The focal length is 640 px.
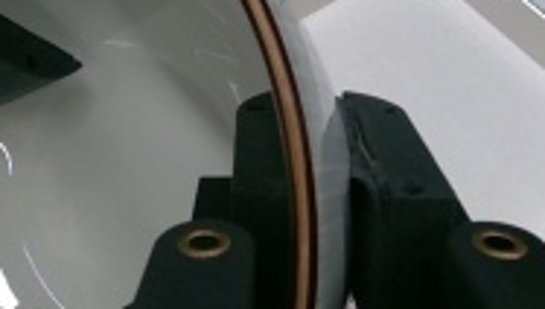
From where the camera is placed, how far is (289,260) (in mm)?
73

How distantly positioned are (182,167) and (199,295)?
0.260 feet

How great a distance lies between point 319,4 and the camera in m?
0.28

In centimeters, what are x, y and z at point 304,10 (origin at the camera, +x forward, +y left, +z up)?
(27.4, -1.4, 6.3)

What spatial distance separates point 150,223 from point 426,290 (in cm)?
8.0

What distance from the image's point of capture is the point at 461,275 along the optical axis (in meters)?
0.06

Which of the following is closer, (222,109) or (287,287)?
(287,287)

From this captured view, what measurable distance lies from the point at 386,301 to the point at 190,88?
0.07 m

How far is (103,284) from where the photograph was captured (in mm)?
141

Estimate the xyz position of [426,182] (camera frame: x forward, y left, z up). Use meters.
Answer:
(0.075, -0.018, -0.003)

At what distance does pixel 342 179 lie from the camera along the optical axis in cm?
7.9

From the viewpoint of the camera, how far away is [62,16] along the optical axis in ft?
0.42

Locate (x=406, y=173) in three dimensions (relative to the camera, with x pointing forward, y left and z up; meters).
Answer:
(0.077, -0.016, -0.002)

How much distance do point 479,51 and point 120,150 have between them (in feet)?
0.67

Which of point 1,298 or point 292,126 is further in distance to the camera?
point 1,298

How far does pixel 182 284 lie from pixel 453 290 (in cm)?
2.7

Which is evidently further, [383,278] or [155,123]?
[155,123]

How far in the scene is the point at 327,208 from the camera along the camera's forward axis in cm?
7.3

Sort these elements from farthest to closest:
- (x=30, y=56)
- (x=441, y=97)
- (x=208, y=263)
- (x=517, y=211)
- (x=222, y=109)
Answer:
(x=441, y=97)
(x=517, y=211)
(x=222, y=109)
(x=30, y=56)
(x=208, y=263)

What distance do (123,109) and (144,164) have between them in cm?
1.3

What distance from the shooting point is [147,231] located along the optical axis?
140 mm

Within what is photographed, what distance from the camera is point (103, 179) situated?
5.67 inches

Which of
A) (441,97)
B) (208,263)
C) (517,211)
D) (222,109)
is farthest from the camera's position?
(441,97)
